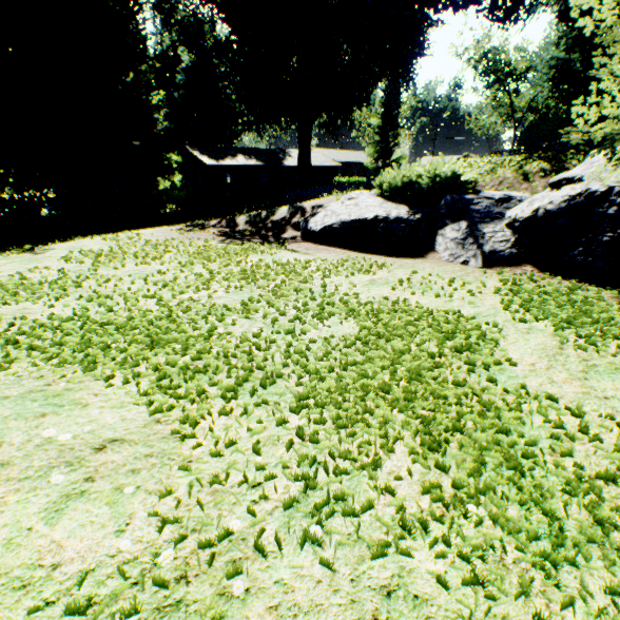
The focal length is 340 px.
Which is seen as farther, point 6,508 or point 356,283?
point 356,283

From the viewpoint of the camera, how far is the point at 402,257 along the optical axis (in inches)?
327

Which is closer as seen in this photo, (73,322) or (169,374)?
(169,374)

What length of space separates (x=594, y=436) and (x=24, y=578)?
12.5 ft

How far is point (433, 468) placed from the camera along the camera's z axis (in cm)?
240

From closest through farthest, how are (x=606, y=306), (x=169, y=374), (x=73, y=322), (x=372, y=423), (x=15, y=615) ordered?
(x=15, y=615) → (x=372, y=423) → (x=169, y=374) → (x=73, y=322) → (x=606, y=306)

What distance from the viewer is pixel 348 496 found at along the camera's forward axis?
219 cm

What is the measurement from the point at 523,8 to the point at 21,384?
103 ft

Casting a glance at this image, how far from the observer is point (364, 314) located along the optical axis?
4950 mm

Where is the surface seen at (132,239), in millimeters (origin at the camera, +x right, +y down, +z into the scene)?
(-5385, -2121, 10271)

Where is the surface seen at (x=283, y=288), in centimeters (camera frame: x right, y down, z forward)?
(-48, -38, 600)

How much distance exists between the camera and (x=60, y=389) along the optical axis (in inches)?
126

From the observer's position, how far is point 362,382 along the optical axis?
10.9ft

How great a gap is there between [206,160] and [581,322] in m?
41.2

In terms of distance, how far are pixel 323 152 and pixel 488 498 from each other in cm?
6757

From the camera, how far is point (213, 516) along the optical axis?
2068 mm

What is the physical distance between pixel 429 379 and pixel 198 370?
2399 mm

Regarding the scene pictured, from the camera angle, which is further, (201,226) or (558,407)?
(201,226)

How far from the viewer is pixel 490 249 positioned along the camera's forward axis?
753 centimetres

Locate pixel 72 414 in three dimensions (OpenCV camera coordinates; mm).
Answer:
(-2012, 889, 2850)

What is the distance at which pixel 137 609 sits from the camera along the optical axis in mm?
1604

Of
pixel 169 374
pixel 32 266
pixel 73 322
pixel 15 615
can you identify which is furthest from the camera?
pixel 32 266

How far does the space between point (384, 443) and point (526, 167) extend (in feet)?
32.6
